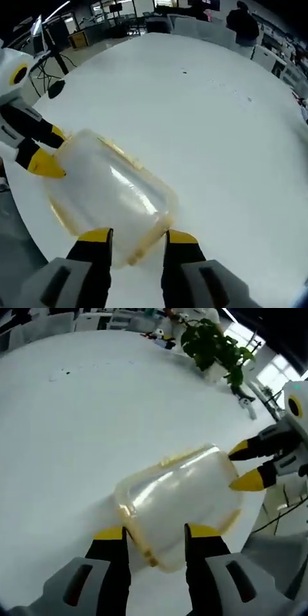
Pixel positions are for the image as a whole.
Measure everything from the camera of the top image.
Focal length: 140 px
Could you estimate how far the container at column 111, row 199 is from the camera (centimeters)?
Approximately 20.1cm
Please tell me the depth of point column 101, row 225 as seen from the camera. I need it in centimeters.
Approximately 18.1cm
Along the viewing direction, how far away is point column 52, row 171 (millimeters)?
Approximately 120mm
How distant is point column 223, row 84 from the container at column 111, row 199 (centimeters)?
Approximately 42.4cm
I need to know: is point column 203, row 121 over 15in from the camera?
No
